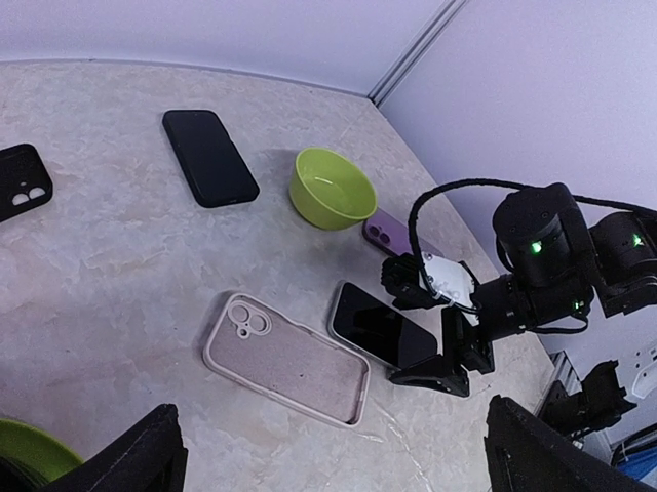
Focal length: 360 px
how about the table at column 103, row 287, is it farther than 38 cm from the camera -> No
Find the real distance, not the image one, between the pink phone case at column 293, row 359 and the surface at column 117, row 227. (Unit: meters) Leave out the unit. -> 0.198
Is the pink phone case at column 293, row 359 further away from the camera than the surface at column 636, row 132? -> No
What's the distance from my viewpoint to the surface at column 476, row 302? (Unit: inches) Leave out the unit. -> 11.9
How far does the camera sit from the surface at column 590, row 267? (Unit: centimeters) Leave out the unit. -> 23.4
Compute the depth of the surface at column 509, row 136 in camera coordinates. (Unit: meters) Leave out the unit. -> 0.657
